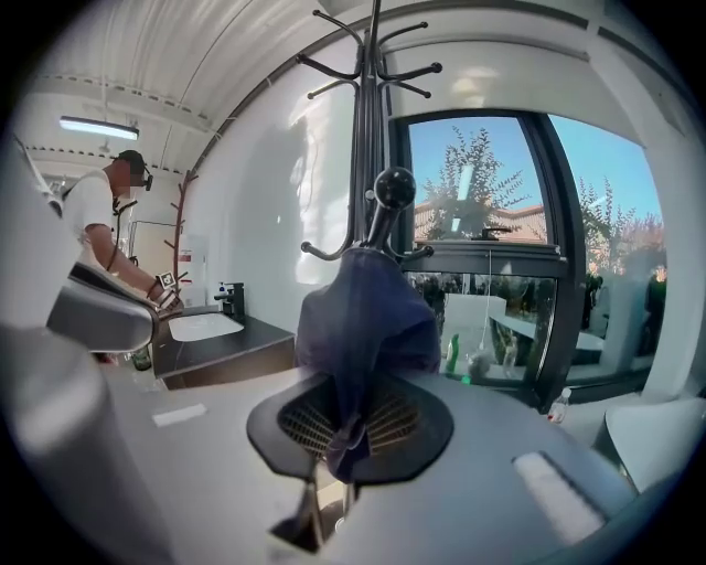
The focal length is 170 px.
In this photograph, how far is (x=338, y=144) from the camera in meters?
0.521

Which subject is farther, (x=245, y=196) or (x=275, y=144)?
(x=245, y=196)

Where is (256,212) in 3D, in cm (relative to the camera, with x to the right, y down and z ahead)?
(-50.9, -34.7, 75.3)

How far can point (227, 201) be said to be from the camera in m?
0.961

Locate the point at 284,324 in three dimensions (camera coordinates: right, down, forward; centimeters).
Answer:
(-29.3, 18.8, 64.4)

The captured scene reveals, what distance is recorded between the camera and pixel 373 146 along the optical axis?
0.186 meters

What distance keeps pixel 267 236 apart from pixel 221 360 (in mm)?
539

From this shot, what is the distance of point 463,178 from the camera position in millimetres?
575

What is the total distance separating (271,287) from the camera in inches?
26.82

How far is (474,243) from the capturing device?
551 millimetres

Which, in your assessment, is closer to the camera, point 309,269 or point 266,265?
point 309,269

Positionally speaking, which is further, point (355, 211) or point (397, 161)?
point (397, 161)

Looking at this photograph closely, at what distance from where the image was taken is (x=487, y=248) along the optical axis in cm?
52.8

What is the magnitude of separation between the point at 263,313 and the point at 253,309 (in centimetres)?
9.4

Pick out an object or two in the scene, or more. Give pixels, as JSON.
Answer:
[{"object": "cloth", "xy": [364, 321]}]

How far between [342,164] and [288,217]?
29.8 centimetres

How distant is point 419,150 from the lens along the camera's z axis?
0.646 metres

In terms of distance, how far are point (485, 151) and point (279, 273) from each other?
1055 mm
